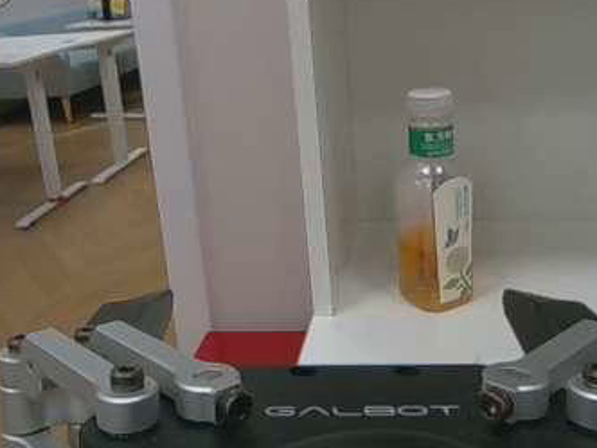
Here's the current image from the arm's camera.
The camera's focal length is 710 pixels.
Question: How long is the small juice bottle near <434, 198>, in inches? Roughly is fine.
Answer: 8

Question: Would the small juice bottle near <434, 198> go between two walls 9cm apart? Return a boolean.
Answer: True

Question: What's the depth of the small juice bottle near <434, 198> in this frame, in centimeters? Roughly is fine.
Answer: 61

